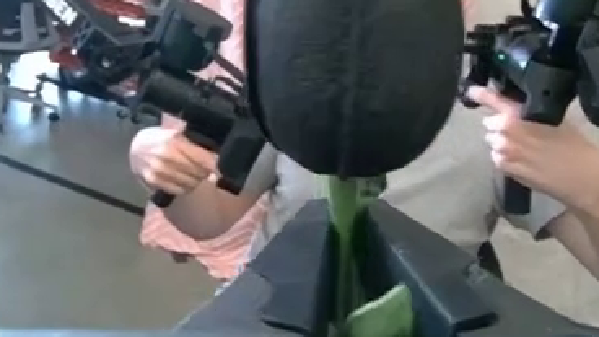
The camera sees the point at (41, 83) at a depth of 3.64 m.
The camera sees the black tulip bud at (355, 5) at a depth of 0.08 m.
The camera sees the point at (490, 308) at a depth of 0.06 m.
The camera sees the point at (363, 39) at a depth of 0.09 m.
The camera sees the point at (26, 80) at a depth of 3.63 m.
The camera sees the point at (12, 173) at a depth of 2.72 m.
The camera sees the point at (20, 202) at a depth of 2.47 m.
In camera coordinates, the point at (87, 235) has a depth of 2.32 m.
